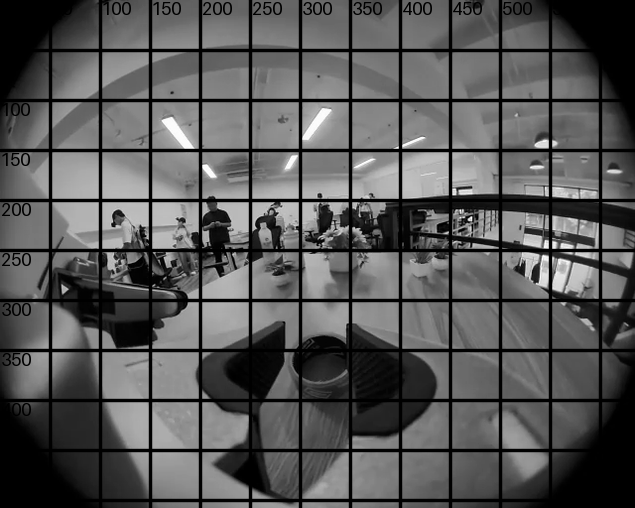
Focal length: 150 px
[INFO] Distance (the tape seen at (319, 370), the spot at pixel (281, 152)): 574 centimetres
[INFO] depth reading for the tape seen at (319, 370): 19 centimetres
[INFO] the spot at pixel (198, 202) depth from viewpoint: 482 centimetres
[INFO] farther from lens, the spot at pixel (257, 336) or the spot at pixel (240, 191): The spot at pixel (240, 191)
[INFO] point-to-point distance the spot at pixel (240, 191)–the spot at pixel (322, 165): 337 centimetres
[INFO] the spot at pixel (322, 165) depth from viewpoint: 553 centimetres
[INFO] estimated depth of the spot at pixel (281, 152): 451 centimetres
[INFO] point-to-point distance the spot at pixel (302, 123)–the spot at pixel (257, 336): 460 centimetres
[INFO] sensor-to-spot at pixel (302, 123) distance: 317 centimetres
